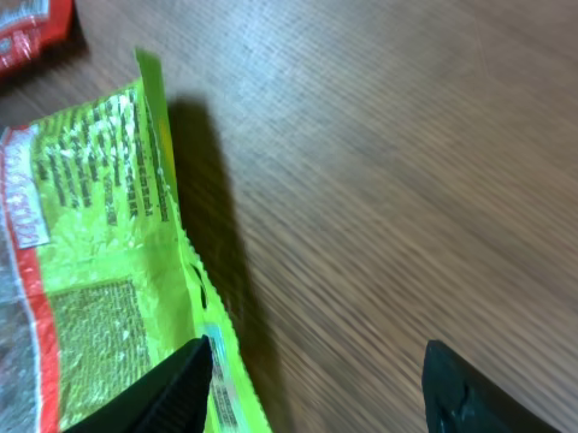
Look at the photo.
Question: What is the Euclidean distance between the surface at (542, 309) and the surface at (296, 165), in inches? No need to be exact. Reply in plain English.
Answer: About 4 inches apart.

Question: Estimate the distance between the camera and the surface at (353, 137). Use inches. No need to be exact. Reply in plain English.
Answer: I'd say 5 inches.

Question: Does the gap between the lens and the surface at (318, 391) exceed 4 inches? Write 1 for yes and 0 for no.
Answer: 1

Question: Say how far the surface at (348, 42) is from the surface at (27, 245). Use inches. No need to be exact. Reply in plain English.
Answer: Estimated: 6 inches.

Question: How much is the distance from the surface at (318, 391) to the surface at (353, 137), in inches? No need to be exact. Reply in plain English.
Answer: About 4 inches, straight-line.

Question: Give me the depth of the surface at (555, 110). Use inches. No need to be exact. Reply in plain English.
Answer: Close to 5 inches.

Question: For this image, is the surface at (348, 42) less than 10 inches away from the camera? Write 1 for yes and 0 for no.
Answer: 1

